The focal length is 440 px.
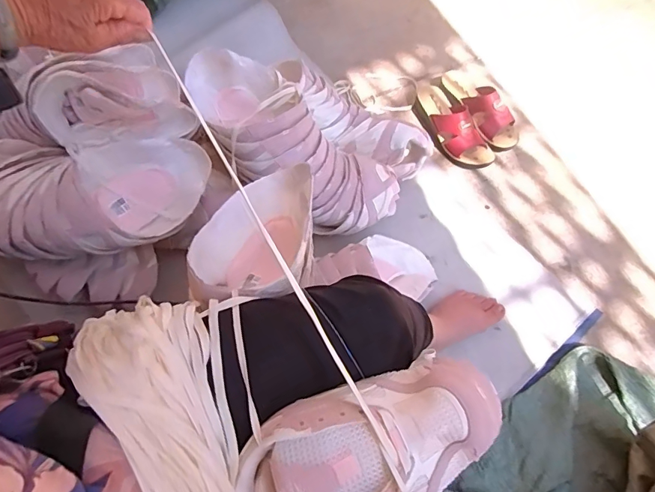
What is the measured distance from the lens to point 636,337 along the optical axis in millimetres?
829

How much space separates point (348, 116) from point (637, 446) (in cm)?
73.2

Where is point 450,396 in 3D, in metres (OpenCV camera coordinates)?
(0.099, 0.120, 0.353)

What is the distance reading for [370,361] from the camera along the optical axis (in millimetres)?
405

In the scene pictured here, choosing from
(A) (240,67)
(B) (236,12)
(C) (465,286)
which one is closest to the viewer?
(A) (240,67)

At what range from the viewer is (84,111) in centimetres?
72.8

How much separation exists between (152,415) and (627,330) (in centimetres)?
86.1

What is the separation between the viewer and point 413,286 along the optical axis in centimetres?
73.3

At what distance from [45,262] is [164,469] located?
1.839ft

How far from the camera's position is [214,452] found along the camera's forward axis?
0.337 metres

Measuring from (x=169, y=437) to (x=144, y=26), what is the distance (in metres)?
0.352

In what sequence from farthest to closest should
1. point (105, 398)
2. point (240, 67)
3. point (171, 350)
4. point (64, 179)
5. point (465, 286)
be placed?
point (465, 286) > point (240, 67) > point (64, 179) > point (171, 350) > point (105, 398)

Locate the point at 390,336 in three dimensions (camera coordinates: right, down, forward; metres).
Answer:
(0.058, 0.084, 0.409)

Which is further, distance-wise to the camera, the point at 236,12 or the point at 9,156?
the point at 236,12

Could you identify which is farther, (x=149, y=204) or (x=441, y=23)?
(x=441, y=23)

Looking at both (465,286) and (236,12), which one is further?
(236,12)

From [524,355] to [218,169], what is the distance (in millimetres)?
646

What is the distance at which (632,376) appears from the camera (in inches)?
30.86

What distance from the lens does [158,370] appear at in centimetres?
34.8

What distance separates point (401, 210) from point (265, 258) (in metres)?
0.422

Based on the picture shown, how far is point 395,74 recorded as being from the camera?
1.048 m

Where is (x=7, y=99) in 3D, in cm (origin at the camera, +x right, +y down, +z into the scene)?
(-25.5, -11.7, 35.1)

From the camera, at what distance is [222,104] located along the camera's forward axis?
0.753 meters
